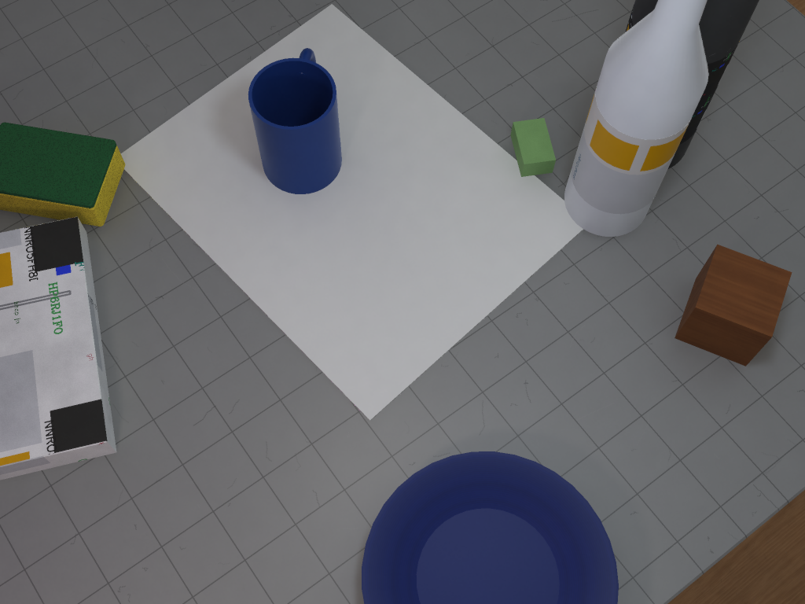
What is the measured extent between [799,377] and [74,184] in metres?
0.638

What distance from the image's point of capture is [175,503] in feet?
2.510

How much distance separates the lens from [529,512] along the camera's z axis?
2.488 ft

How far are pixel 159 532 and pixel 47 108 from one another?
42.6 centimetres

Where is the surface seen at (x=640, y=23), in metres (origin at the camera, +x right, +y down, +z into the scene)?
(0.167, -0.195, 0.686)

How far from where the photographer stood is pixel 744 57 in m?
0.960

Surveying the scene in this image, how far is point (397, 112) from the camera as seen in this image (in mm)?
923

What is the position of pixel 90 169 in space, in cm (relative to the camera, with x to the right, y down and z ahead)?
(-27.1, -11.5, 84.7)

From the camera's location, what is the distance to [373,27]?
970 mm

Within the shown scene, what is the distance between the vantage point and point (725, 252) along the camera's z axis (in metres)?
0.795

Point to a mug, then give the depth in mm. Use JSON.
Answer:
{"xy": [294, 104], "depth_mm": 878}

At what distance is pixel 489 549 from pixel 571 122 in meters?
0.411

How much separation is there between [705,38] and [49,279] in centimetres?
55.8

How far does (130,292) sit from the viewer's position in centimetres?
84.3

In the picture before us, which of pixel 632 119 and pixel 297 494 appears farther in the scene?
pixel 297 494

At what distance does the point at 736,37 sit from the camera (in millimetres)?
745

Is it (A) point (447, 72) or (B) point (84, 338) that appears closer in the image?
(B) point (84, 338)
